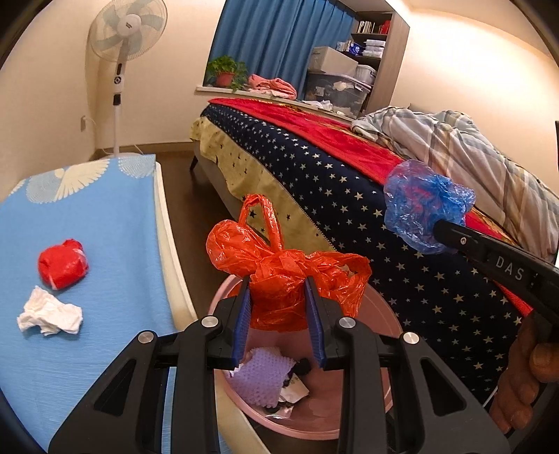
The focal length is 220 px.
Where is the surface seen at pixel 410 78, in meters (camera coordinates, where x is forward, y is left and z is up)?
(1.814, -1.631, 1.862)

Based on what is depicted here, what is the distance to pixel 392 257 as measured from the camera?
0.263m

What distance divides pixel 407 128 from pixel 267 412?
3.148ft

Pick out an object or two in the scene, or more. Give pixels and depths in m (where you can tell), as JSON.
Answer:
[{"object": "pink bin", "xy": [380, 304], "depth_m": 0.278}, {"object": "crumpled orange bag", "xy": [279, 266], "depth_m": 0.117}, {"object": "red wad", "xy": [62, 261]}, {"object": "white tissue", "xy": [48, 314]}]

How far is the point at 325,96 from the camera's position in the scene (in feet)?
6.600

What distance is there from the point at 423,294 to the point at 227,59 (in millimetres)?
1927

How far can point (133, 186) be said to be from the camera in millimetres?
335

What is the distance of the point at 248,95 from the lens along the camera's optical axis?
1.430m

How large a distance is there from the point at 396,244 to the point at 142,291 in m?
0.310

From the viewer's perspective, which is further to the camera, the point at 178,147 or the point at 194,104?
the point at 178,147

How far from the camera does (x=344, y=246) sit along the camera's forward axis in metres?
0.327

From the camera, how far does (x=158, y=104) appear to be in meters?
1.119

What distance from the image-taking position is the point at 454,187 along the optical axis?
0.146 m

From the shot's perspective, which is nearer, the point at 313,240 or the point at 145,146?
the point at 313,240

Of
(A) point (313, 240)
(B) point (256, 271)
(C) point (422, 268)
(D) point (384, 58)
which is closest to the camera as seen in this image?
(B) point (256, 271)

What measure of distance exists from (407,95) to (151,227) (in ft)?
9.631

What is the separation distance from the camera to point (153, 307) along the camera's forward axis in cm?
17.3

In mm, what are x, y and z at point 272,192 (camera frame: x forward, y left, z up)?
(455, 15, 75)
